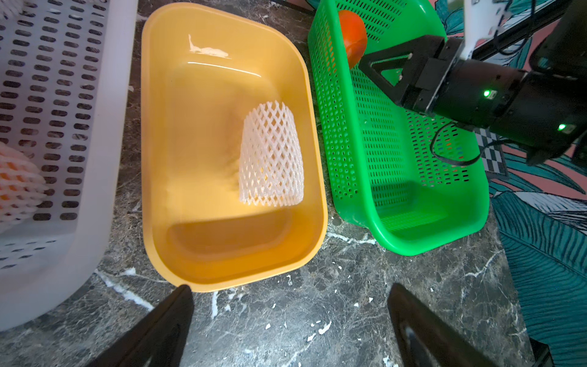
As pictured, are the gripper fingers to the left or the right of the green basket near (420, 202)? left
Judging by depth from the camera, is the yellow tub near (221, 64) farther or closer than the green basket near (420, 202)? closer
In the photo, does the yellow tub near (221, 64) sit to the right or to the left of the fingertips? left
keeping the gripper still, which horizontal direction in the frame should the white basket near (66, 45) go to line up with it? right
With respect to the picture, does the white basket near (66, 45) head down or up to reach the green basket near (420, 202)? down
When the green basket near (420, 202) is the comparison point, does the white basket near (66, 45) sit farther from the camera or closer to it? closer
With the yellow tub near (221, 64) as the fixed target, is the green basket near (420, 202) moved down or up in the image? up
